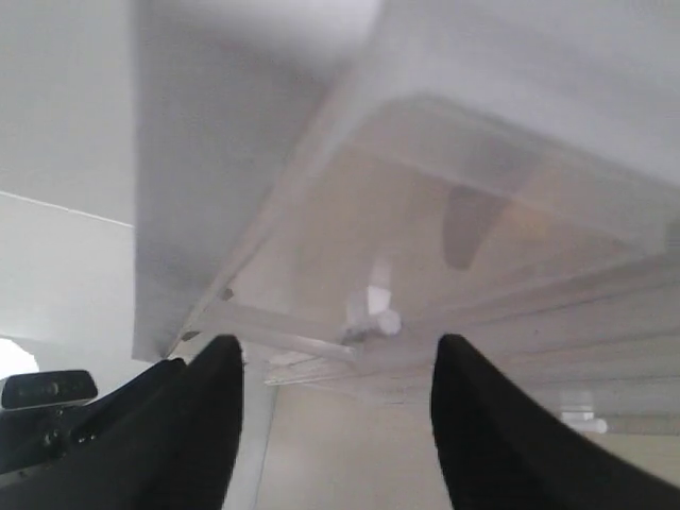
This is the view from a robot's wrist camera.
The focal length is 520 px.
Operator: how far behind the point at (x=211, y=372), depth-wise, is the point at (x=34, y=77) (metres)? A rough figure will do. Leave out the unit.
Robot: 0.41
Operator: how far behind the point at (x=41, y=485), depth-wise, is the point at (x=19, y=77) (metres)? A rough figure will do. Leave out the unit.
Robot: 0.45
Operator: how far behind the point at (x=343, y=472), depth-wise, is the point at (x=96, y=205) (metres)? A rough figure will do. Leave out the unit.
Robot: 0.27
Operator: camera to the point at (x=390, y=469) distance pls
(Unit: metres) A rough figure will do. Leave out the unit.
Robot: 0.48
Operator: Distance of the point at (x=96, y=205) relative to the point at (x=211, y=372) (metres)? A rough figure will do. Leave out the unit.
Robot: 0.83
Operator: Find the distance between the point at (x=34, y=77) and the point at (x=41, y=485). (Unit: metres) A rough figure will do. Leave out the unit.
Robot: 0.54
